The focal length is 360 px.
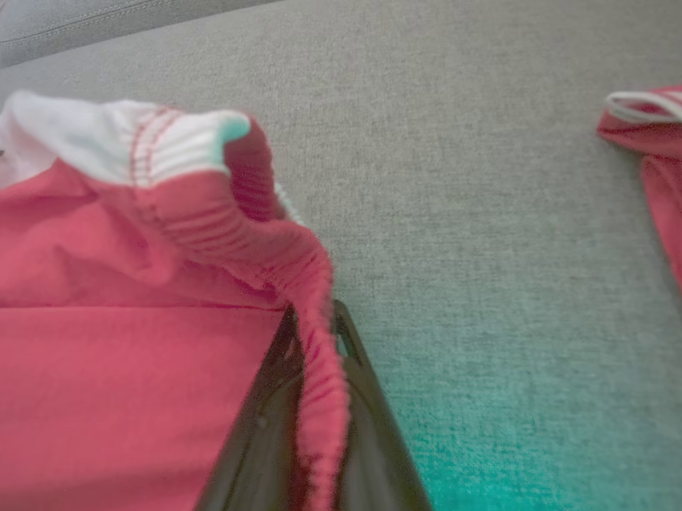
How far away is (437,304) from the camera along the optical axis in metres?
0.112

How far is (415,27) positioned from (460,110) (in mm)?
72

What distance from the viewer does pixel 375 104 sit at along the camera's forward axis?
16.2 centimetres

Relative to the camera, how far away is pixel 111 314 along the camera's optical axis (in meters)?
0.108

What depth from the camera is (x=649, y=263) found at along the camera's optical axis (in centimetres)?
11.2

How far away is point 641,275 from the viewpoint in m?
0.111

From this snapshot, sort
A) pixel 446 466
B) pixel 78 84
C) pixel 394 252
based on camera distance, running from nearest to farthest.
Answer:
pixel 446 466, pixel 394 252, pixel 78 84

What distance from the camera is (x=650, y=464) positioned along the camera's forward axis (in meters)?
0.087

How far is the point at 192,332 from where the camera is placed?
0.106m

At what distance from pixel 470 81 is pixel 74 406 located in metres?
0.191

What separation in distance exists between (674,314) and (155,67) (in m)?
0.263

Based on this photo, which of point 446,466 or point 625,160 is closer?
point 446,466

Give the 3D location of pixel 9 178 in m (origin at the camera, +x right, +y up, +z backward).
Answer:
(-0.129, 0.030, -0.130)

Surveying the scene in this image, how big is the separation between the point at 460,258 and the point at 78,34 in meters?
0.500

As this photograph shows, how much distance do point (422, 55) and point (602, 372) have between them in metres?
0.152

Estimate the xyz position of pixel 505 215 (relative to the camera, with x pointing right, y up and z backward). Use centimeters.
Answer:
(5.4, 1.3, -12.5)

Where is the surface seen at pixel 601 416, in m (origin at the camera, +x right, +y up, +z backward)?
(0.067, -0.041, -0.093)

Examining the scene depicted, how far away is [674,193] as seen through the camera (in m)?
0.112

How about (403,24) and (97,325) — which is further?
(403,24)

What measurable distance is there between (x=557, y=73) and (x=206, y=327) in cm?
17.2

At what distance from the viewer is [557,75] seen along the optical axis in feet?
0.527

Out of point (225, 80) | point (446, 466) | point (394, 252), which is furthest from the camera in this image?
point (225, 80)

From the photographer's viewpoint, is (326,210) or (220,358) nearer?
(220,358)
